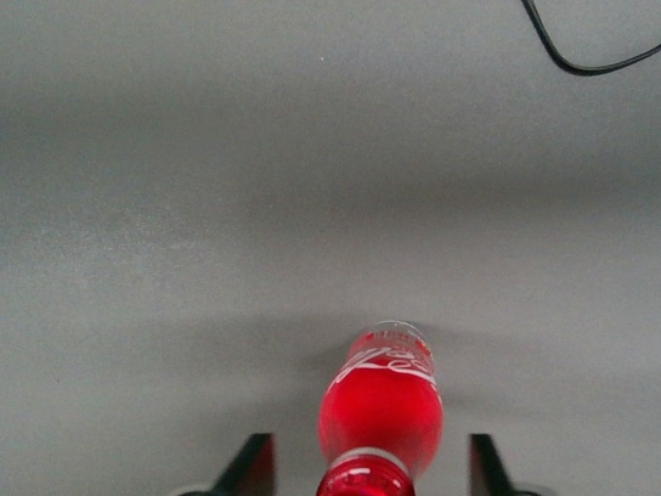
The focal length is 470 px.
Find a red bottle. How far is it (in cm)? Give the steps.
Location: (382, 407)
Endpoints: (320, 445), (433, 455)
Size in pixels = √((433 − 320)² + (455 − 445)²) = 113 px
Physical size ≈ 4.1 cm
Distance = focal length × physical size ÷ size in pixels = 470 × 4.1 ÷ 113 = 17.1 cm
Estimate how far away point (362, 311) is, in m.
0.29
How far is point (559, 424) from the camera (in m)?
0.29
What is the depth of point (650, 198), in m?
0.28
